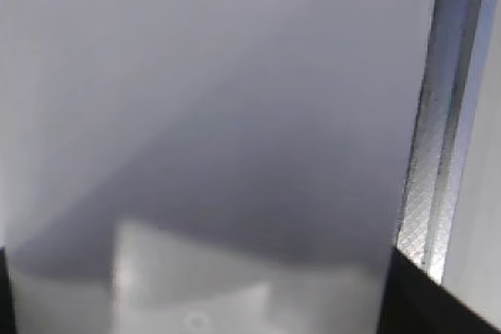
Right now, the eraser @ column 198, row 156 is 32 millimeters from the gripper tips.
